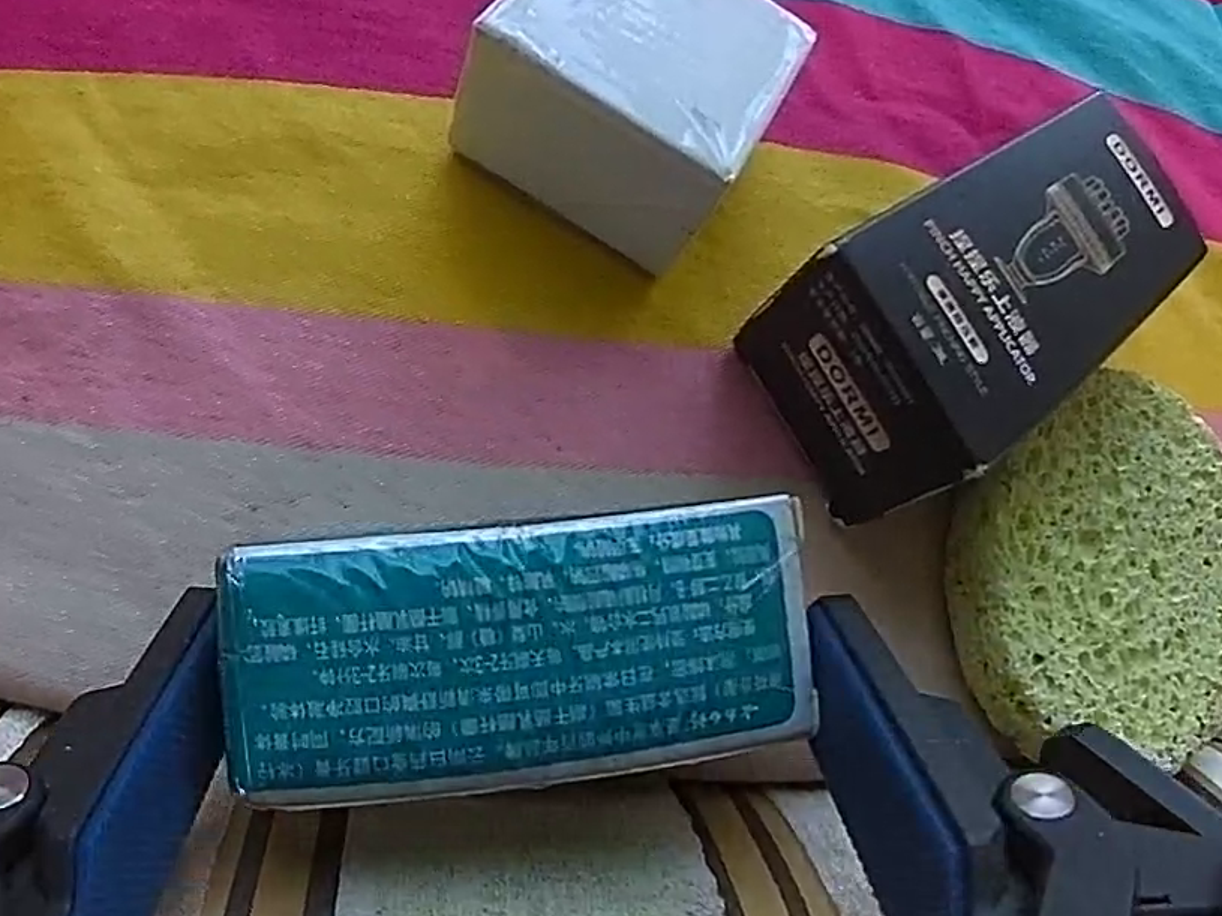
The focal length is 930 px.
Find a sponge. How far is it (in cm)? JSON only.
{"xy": [1102, 555], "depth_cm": 13.8}
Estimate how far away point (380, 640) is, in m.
0.098
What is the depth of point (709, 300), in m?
0.159
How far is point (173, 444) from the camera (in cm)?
13.7
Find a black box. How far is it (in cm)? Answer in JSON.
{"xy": [952, 318], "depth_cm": 12.0}
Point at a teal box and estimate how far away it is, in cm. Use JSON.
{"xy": [495, 657], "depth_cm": 9.9}
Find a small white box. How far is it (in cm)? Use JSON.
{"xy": [627, 75], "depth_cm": 13.2}
